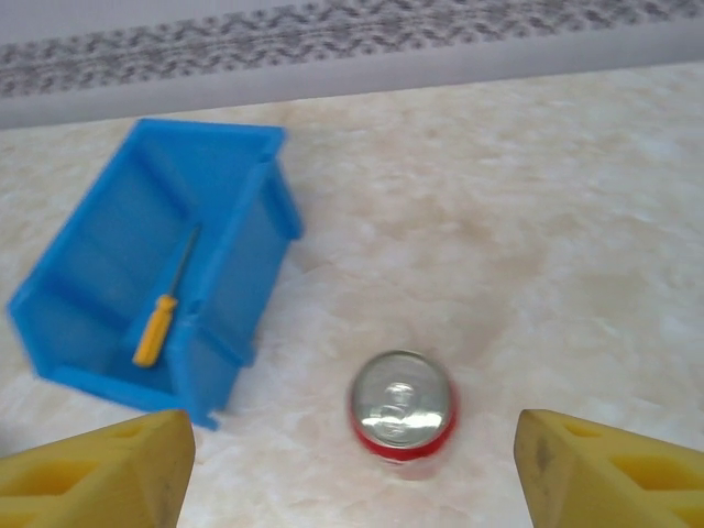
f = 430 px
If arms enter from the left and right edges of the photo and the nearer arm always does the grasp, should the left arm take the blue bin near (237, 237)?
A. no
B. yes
B.
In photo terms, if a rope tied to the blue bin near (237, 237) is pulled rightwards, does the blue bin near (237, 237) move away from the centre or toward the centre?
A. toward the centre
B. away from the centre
A.
